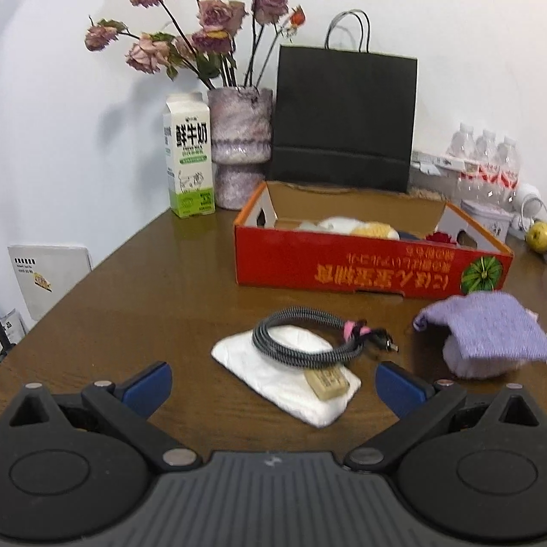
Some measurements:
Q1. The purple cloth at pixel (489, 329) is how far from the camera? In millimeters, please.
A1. 198

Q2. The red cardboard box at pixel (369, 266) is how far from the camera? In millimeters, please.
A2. 333

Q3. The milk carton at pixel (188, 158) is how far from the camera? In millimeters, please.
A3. 533

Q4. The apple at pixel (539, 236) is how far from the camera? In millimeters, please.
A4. 488

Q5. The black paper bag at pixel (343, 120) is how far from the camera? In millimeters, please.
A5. 514

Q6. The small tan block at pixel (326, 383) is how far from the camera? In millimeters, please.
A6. 214

